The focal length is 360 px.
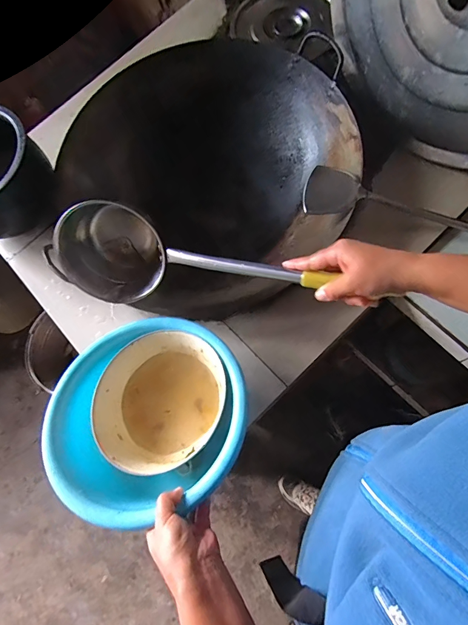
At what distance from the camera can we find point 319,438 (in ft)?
4.23

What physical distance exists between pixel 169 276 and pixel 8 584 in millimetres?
1444

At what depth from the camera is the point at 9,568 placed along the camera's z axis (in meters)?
1.34

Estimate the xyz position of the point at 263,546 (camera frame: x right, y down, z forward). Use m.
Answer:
(0.101, 0.803, 1.233)

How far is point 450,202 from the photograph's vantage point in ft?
2.29

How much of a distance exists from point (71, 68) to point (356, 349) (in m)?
1.72

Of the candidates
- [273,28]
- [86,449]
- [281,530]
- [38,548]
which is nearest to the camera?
[86,449]

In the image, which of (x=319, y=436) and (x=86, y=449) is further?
(x=319, y=436)

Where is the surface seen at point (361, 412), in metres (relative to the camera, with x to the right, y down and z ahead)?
(0.436, 0.342, 1.231)

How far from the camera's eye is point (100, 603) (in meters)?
1.28

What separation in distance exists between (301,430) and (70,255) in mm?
1030

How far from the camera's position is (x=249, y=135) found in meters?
0.83

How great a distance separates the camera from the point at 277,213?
76.9 cm

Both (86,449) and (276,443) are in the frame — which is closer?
(86,449)

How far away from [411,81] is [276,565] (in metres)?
0.78

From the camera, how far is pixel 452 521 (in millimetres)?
217

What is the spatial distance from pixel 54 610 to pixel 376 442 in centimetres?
142.3

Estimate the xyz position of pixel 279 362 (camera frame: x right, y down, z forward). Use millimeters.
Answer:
(78, 86, 620)

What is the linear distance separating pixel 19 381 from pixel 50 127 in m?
1.08

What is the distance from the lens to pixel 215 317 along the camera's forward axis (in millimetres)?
654

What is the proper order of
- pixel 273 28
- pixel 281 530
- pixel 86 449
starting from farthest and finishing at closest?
pixel 281 530
pixel 273 28
pixel 86 449

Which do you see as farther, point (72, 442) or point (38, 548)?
point (38, 548)

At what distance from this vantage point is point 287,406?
1323 millimetres
